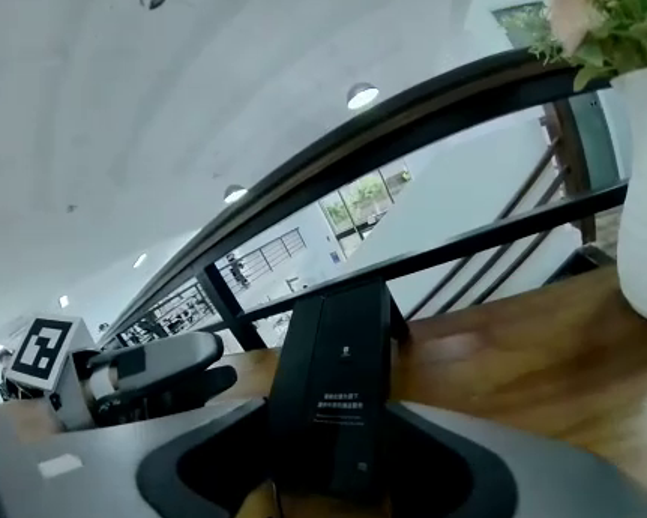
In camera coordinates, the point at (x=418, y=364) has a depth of 27 centimeters.
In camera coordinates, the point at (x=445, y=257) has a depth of 39 centimeters.
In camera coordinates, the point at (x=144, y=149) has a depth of 339 centimeters.
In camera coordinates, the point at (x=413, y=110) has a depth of 31 centimeters.
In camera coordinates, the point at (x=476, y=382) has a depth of 20 centimeters.
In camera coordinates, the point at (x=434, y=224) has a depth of 171 centimeters.
